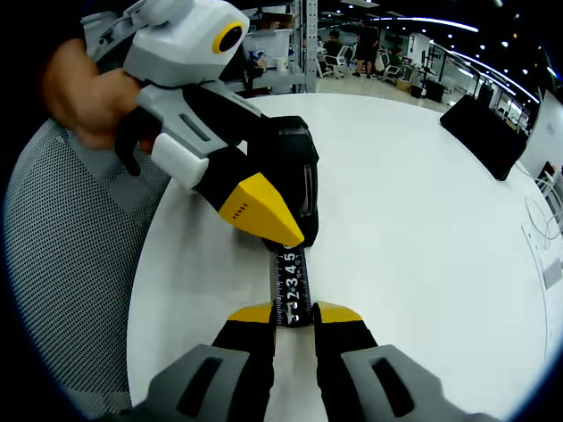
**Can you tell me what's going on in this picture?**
A person's hand holds a grey and white gripper with yellow tips at a tape measure on a white table, while the black and yellow jaws of the camera's own gripper are at the end of the tape.

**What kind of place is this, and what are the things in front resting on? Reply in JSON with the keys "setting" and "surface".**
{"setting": "indoor office or workshop", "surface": "white tabletop"}

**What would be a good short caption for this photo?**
Two grippers and a tape measure

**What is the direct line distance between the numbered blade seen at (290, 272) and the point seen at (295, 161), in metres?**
0.073 m

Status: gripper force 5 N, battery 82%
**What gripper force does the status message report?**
5 N

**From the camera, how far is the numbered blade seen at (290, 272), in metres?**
I'd say 0.124 m.

